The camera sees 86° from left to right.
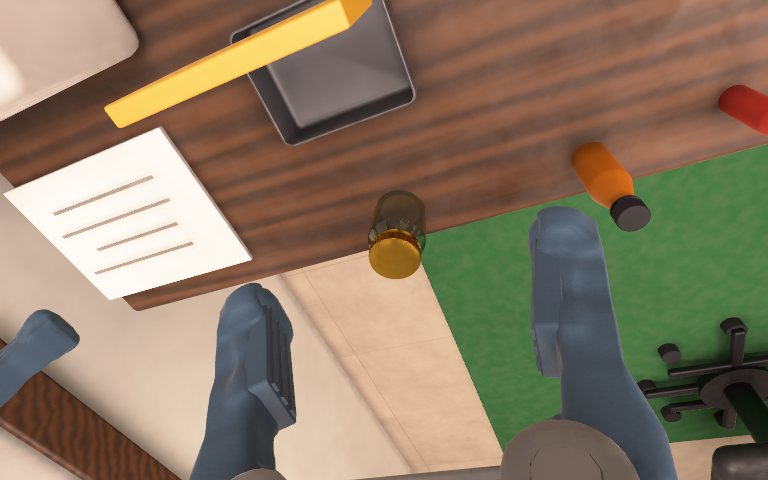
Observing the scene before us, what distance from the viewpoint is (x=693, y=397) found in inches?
71.00

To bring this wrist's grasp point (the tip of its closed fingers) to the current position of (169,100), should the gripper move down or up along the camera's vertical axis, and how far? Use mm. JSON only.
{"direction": "up", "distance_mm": 90}

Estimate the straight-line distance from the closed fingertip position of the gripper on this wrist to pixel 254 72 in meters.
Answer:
0.371

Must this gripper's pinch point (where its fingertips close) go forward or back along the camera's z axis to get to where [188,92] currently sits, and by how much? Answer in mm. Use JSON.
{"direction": "forward", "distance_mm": 110}

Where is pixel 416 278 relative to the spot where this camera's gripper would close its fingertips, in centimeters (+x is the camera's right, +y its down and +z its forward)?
(11.8, 13.5, 145.0)

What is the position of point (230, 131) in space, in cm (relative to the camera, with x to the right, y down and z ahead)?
(-18.4, -13.0, 49.7)

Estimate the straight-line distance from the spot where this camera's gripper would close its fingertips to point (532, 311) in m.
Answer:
0.044

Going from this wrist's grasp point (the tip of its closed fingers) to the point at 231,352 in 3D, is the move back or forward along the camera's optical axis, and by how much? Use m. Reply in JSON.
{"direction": "back", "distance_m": 0.018}

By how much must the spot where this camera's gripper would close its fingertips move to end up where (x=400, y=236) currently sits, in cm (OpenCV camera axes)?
(1.3, -1.4, 32.2)

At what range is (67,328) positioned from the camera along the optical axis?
0.210 m

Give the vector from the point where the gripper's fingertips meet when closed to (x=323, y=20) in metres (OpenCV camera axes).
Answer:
(-0.035, -0.119, 0.082)

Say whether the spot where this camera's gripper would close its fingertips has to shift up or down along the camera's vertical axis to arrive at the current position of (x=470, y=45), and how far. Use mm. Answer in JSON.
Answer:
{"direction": "up", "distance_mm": 207}

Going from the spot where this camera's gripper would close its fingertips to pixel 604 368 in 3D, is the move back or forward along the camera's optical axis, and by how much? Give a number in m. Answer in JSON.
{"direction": "back", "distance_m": 0.052}

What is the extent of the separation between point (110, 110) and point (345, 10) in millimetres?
151

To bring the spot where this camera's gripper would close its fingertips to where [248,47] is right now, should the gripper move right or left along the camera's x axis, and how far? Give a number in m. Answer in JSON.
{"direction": "left", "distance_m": 0.075}

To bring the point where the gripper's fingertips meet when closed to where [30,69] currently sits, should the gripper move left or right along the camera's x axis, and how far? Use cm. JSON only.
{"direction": "left", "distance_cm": 27.4}

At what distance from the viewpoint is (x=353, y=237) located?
57.1 cm

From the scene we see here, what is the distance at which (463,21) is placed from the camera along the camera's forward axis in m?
0.407
